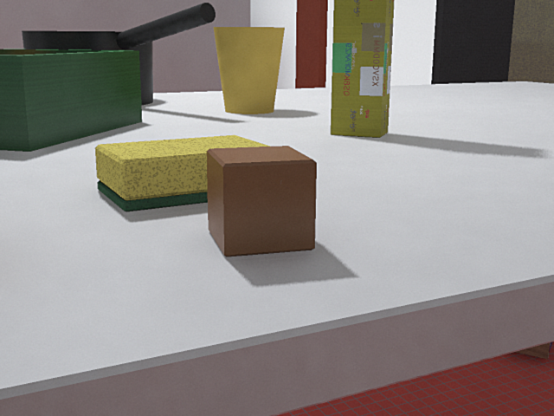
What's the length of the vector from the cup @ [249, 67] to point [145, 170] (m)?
0.447 meters

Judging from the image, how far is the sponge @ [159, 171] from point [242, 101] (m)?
0.447 meters

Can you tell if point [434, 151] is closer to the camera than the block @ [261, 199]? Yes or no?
no

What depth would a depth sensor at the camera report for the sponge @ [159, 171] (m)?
0.356 meters

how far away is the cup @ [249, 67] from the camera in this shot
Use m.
0.774 meters

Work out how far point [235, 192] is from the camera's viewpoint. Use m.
0.276 meters

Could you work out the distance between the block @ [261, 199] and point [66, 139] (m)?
0.355 meters

